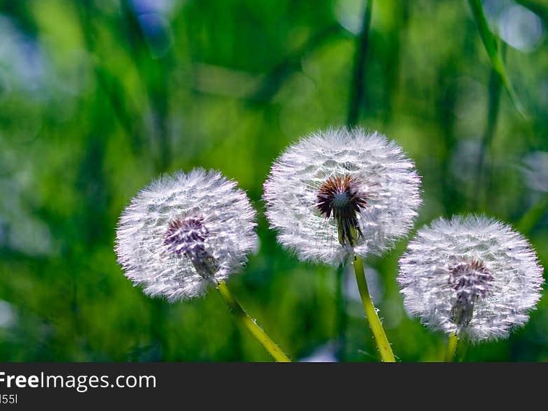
At what distance from the camera does the dark brown flower center at [343, 206] appear? In metres, please. 0.311
So how far away from us is the spot at [457, 306] in this picture? In metres, please. 0.297
how far is the dark brown flower center at [343, 206] from the green stem at [371, 312] in real life
In metres, please. 0.037
what is distance of the green stem at [371, 312] to the camera
In metres, please. 0.286
At what distance from the camera does the dandelion seed at [341, 195] appear? In metres, please. 0.312
